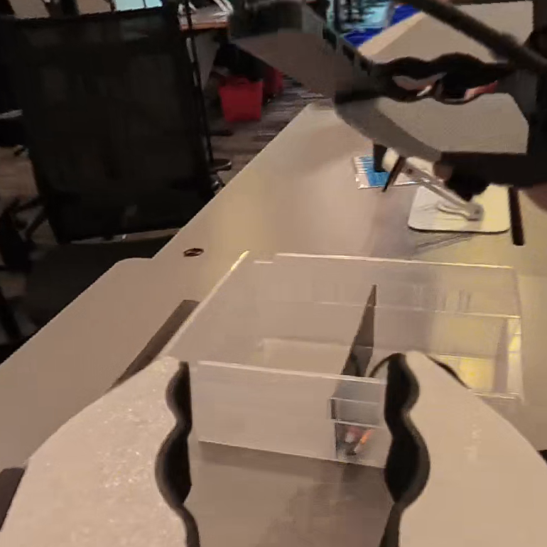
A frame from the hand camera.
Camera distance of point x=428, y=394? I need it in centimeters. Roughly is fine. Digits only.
11

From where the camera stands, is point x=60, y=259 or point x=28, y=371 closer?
point x=28, y=371

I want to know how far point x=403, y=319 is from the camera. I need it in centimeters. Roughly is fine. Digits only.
62

